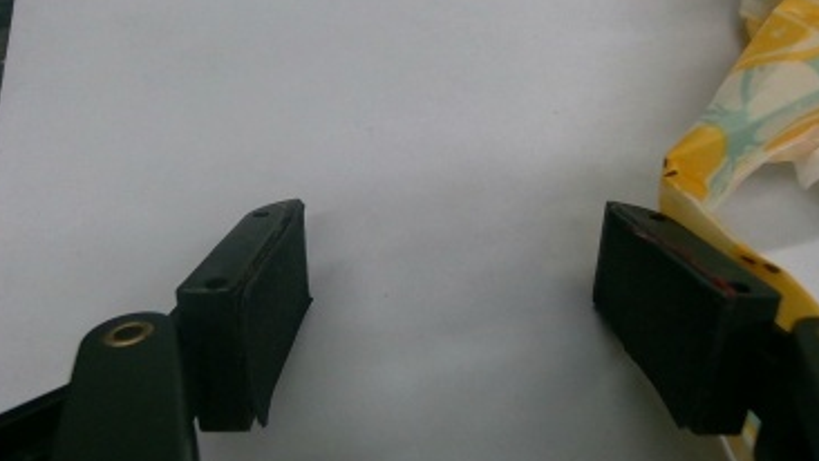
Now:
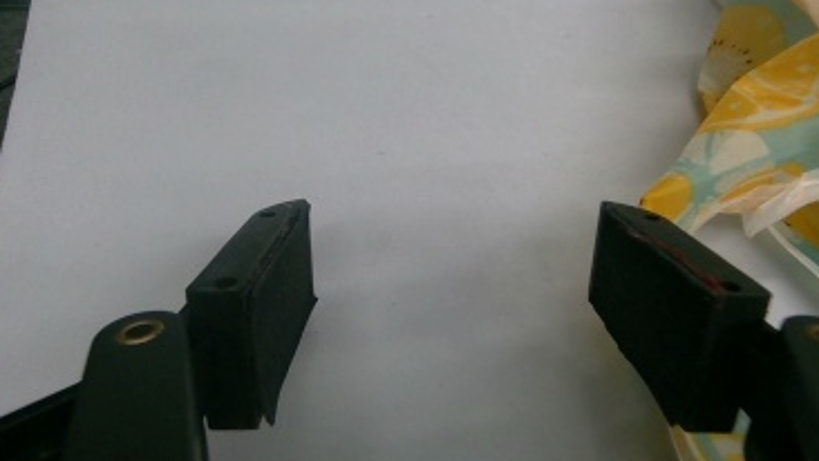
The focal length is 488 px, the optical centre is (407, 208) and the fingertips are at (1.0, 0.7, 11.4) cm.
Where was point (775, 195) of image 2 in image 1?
out of view
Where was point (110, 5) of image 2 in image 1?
[90, 2]
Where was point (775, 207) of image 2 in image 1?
out of view
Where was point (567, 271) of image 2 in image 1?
[580, 247]
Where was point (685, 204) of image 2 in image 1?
[719, 160]
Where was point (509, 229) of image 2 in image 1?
[513, 202]
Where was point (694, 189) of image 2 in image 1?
[729, 140]
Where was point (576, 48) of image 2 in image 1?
out of view
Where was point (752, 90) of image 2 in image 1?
[801, 11]
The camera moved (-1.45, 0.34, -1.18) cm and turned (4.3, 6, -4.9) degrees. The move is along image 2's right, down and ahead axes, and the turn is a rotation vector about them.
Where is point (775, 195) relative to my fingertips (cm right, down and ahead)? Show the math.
Match in image 1: out of view, so can't triangulate
Depth: about 12.8 cm
Right of the camera: about 9.8 cm
Down from the camera: about -0.3 cm
From the fingertips = (right, down, depth) - fingertips = (9.8, -0.3, 12.8) - (1.0, 0.7, 11.4) = (8.8, -1.0, 1.4) cm
If I closed now, would that point be between the fingertips? no
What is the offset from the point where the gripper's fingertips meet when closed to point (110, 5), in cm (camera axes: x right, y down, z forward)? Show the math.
Match in image 1: (90, 2)
Lens distortion: small
Without the rotation = (90, 2) rotated by (-4.3, -6, 4.9) degrees = (42, 1)
Disparity in x = 42 - 110 = -68 px
Pixels from centre = 42 - 407 = -365 px
Depth = (focal length * move right - pixels from centre * move ahead) / disparity = (488 * (-1.45) - (-365) * (-1.18)) / (-68) = (-707.6 - 430.7) / (-68) = -1138.3 / (-68) = 16.7 cm
Right of the camera: about -10.3 cm
Down from the camera: about -7.1 cm
From the fingertips = (right, down, depth) - fingertips = (-10.3, -7.1, 16.7) - (1.0, 0.7, 11.4) = (-11.3, -7.8, 5.3) cm
If I closed now, would that point be between the fingertips? no
